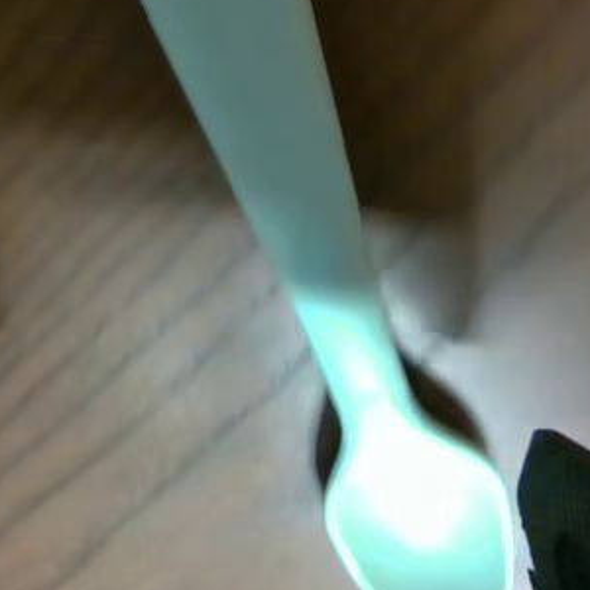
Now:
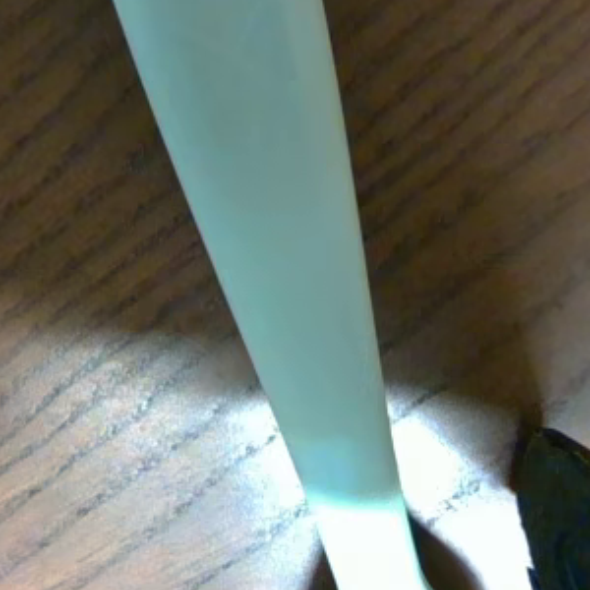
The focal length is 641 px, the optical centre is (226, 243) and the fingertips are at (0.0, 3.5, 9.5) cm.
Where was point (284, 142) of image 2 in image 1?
[255, 10]
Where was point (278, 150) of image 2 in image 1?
[251, 18]
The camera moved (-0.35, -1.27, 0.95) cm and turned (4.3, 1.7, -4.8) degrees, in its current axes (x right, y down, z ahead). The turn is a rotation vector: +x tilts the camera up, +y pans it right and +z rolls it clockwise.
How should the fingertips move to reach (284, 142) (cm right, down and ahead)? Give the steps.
Match in image 1: (255, 10)
Lens distortion: small
Without the rotation = (255, 10) rotated by (-4.3, -1.7, 4.8) degrees = (252, 66)
Disparity in y = 66 - 142 = -76 px
Pixels from centre = 66 - 243 = -177 px
Depth = (focal length × move down - pixels from centre × move ahead) / disparity = (641 × (-1.27) - (-177) × 0.95) / (-76) = (-814.07 - (-168.15)) / (-76) = -645.92 / (-76) = 8.5 cm
Right of the camera = (x - centre x) × depth / focal length = (284 - 226) × 8.5 / 641 = 0.8 cm
Down from the camera = (y - centre y) × depth / focal length = (142 - 243) × 8.5 / 641 = -1.3 cm
Offset = (right, down, depth) - fingertips = (0.8, -1.3, 8.5) - (0.0, 3.5, 9.5) = (0.8, -4.8, -1.0) cm
Between the fingers? no
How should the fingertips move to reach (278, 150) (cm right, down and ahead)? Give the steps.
Match in image 1: (251, 18)
Lens distortion: small
Without the rotation = (251, 18) rotated by (-4.3, -1.7, 4.8) degrees = (248, 73)
Disparity in y = 73 - 150 = -77 px
Pixels from centre = 73 - 243 = -170 px
Depth = (focal length × move down - pixels from centre × move ahead) / disparity = (641 × (-1.27) - (-170) × 0.95) / (-77) = (-814.07 - (-161.5)) / (-77) = -652.57 / (-77) = 8.5 cm
Right of the camera = (x - centre x) × depth / focal length = (278 - 226) × 8.5 / 641 = 0.7 cm
Down from the camera = (y - centre y) × depth / focal length = (150 - 243) × 8.5 / 641 = -1.2 cm
Offset = (right, down, depth) - fingertips = (0.7, -1.2, 8.5) - (0.0, 3.5, 9.5) = (0.7, -4.7, -1.0) cm
Between the fingers? no
